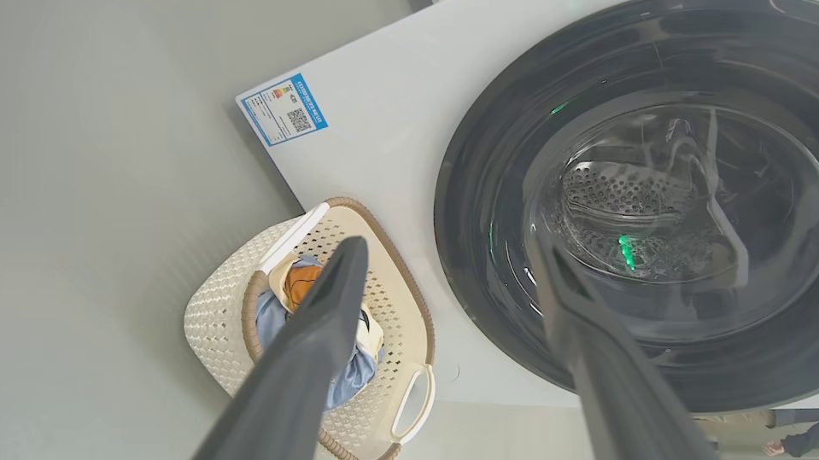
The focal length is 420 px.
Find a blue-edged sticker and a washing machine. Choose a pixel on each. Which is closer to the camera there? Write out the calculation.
Blue-edged sticker: pixel (282, 107), depth: about 50.0 cm
Washing machine: pixel (696, 89), depth: about 36.4 cm
Depths: 36.4 < 50.0
Closer to the camera: washing machine
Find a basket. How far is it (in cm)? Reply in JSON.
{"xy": [358, 436], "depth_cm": 50.1}
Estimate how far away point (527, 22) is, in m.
0.375
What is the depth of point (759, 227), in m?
0.436
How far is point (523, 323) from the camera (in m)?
0.520
